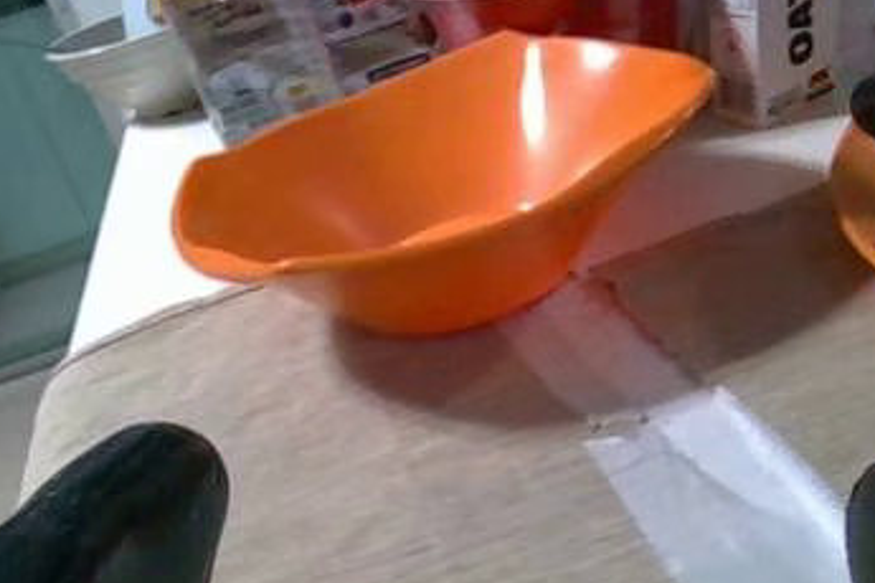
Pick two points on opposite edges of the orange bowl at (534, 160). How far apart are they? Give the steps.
Actual span ≈ 15.9 cm
Edge pixels: (250, 282), (714, 84)
Span in the image = √((714 - 250)² + (282 - 84)²) = 504 px
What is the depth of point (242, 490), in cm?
31.4
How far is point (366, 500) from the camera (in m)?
0.294
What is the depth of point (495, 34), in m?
0.448
